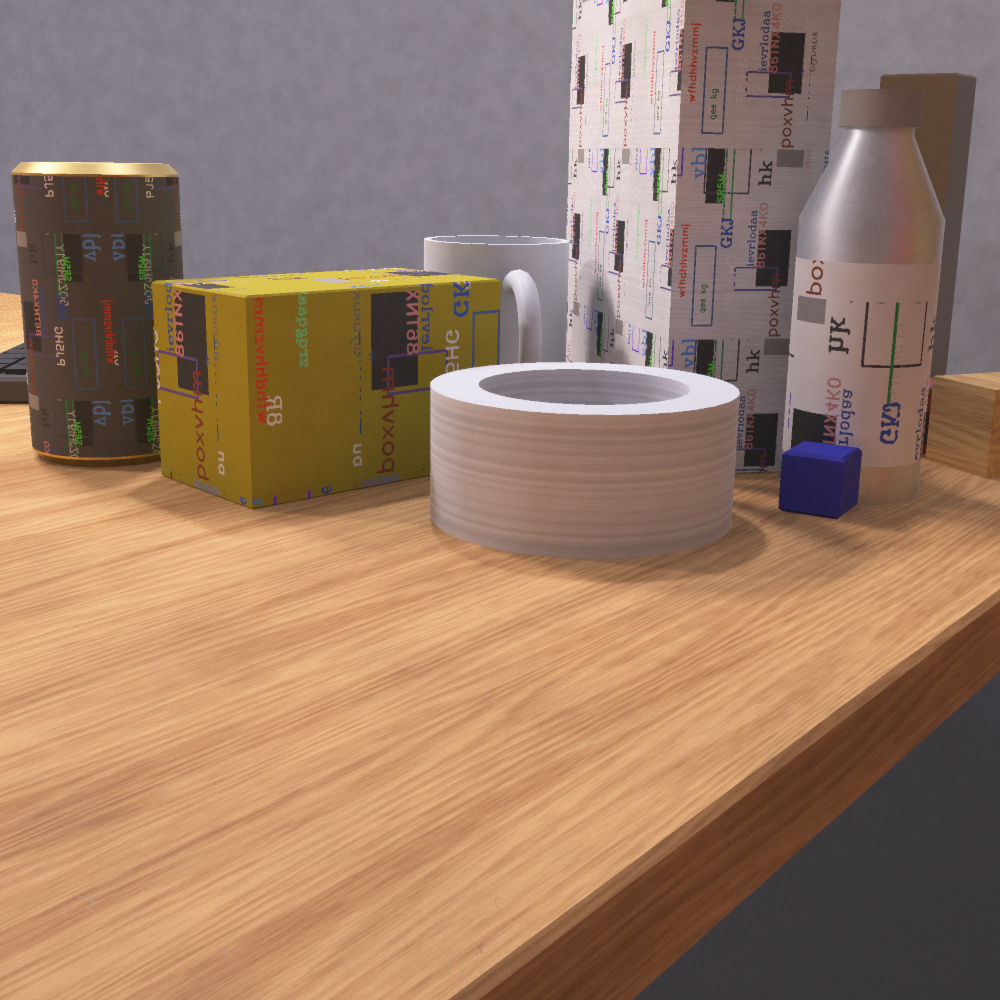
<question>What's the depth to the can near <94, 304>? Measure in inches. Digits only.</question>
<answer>20.5</answer>
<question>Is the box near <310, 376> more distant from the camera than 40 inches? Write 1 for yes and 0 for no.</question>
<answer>0</answer>
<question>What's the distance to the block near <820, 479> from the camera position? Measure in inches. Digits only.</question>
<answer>18.8</answer>
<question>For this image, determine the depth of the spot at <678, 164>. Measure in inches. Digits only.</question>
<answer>20.0</answer>
